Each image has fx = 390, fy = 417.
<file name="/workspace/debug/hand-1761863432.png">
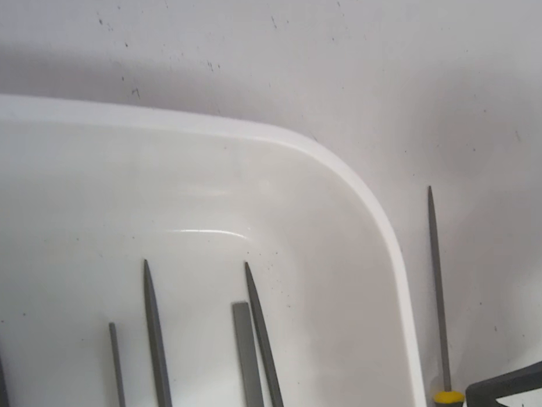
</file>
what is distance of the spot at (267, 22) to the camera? 23 cm
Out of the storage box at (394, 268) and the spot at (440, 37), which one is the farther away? the spot at (440, 37)
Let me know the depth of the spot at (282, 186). 16 cm
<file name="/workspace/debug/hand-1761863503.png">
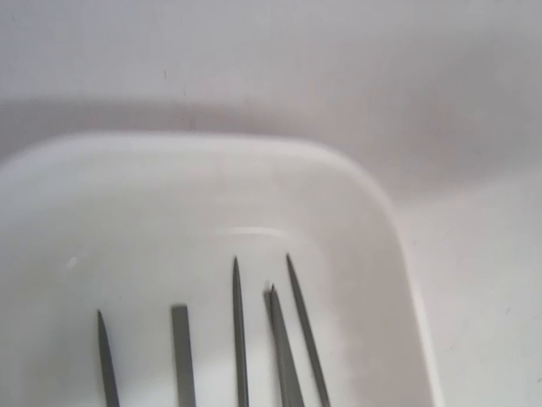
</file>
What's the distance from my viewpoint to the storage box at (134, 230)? 20 cm
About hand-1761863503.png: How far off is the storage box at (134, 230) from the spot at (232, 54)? 12 cm
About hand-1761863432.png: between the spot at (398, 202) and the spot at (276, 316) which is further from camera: the spot at (398, 202)
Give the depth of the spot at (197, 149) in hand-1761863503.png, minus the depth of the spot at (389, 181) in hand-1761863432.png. -7 cm
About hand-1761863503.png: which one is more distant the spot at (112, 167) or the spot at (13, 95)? the spot at (13, 95)
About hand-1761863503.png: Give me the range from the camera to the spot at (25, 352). 17 cm
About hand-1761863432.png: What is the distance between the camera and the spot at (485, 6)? 33 cm
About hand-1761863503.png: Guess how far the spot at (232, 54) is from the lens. 26 cm
